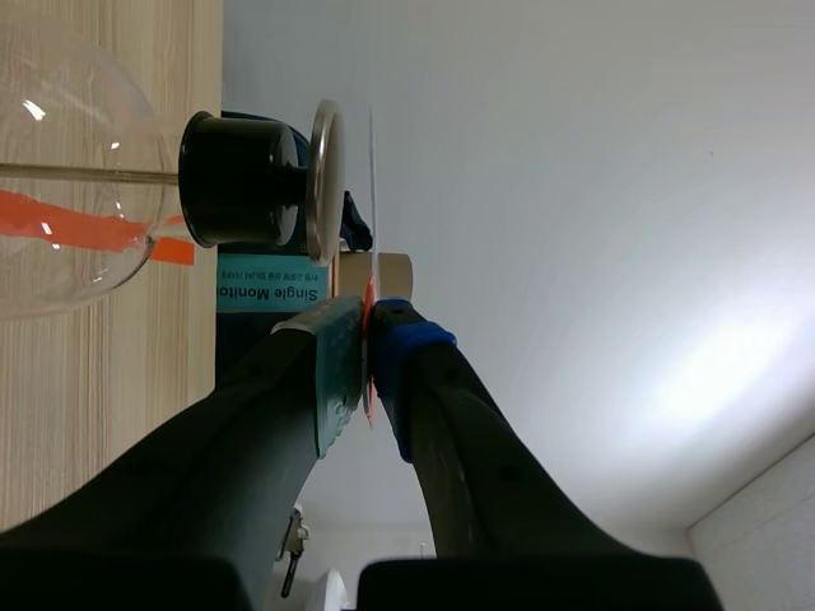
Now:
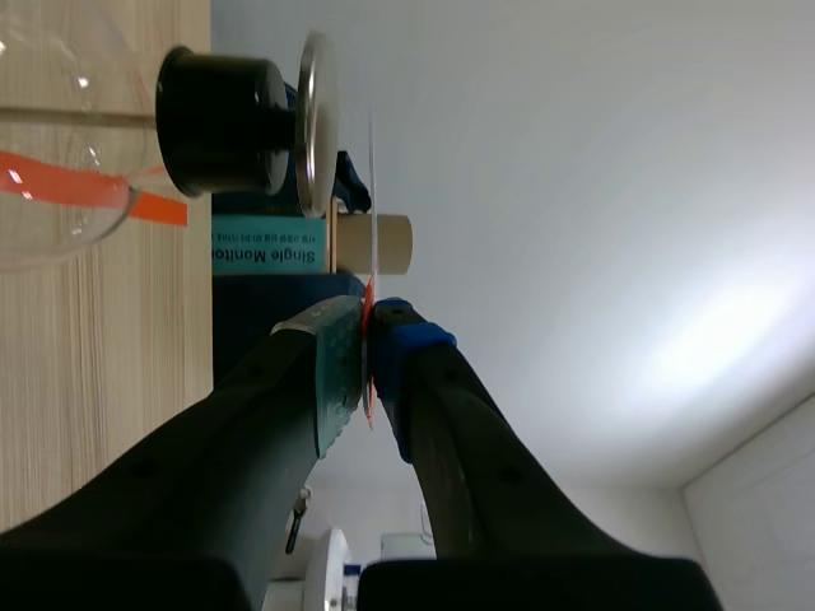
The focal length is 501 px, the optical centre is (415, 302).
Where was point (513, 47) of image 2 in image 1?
[510, 93]
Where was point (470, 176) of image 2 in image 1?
[469, 214]
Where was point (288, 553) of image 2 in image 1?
[284, 596]
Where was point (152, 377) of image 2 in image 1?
[155, 413]
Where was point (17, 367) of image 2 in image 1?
[27, 404]
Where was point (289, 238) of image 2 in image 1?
[292, 277]
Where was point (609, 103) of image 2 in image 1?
[603, 145]
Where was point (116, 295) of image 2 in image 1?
[124, 333]
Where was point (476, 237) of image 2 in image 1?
[476, 274]
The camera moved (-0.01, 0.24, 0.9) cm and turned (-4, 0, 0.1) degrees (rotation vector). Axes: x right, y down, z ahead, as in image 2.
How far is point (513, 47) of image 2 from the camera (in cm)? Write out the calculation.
Same point in image 1: (510, 93)
Lens distortion: small
Corrected for the turn = (510, 93) rotated by (4, 0, -0.1) degrees = (513, 50)
Parallax in y = 50 - 47 = 3 px, too small to triangulate
Estimated depth ~ 83.0 cm
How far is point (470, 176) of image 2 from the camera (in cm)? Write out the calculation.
Same point in image 1: (469, 214)
Lens distortion: small
Corrected for the turn = (469, 214) rotated by (4, 0, -0.1) degrees = (470, 177)
Parallax in y = 177 - 176 = 1 px, too small to triangulate
Estimated depth ~ 102.6 cm
